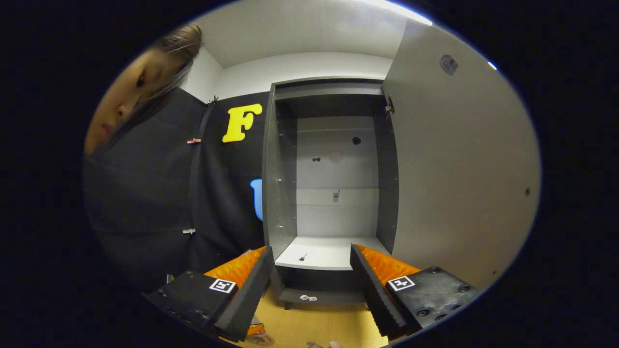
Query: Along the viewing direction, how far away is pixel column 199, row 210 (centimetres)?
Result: It's about 84.3 cm away.
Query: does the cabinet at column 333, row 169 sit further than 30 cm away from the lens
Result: Yes
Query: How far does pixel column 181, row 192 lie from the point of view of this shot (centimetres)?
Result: Estimated at 74.6 cm.
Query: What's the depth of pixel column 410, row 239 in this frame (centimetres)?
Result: 25.8 cm from the camera.
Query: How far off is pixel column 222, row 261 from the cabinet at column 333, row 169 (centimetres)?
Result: The distance is about 101.5 cm.
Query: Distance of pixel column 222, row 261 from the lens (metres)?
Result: Pixel column 222, row 261 sits about 0.812 m away.
